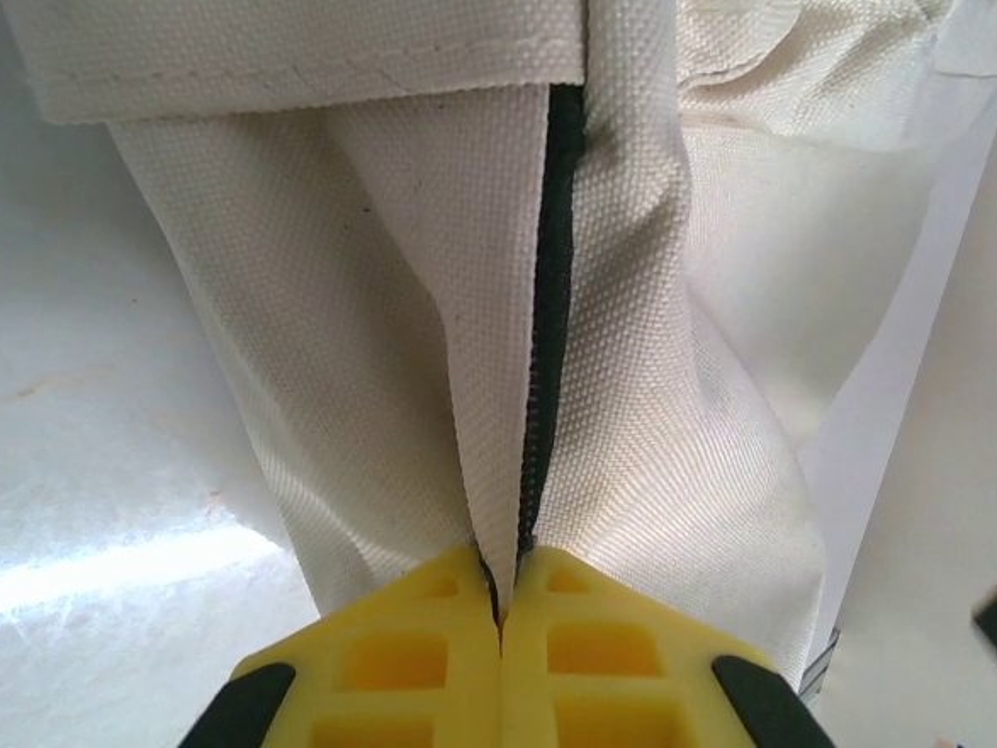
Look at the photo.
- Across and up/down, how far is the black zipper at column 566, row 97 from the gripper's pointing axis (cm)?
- 0.7 centimeters right, 6.4 centimeters up
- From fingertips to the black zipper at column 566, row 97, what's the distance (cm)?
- roughly 6.5 centimeters
